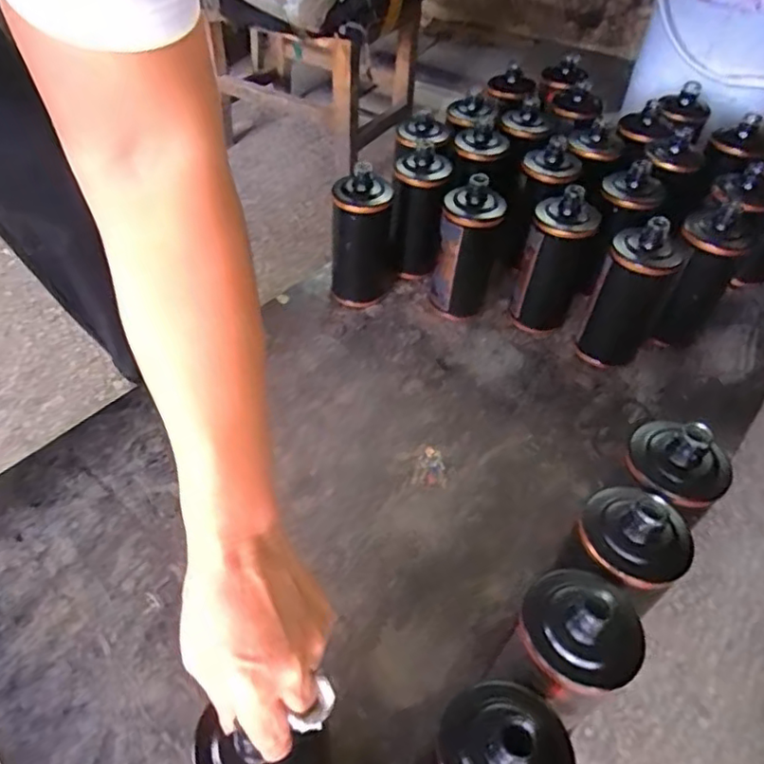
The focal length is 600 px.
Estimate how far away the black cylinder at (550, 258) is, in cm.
76.7
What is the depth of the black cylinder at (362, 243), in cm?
80.8
